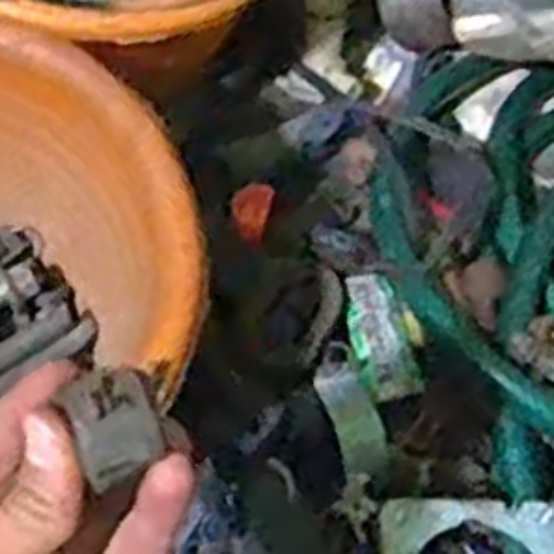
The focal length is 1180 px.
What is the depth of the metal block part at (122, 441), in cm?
30.0
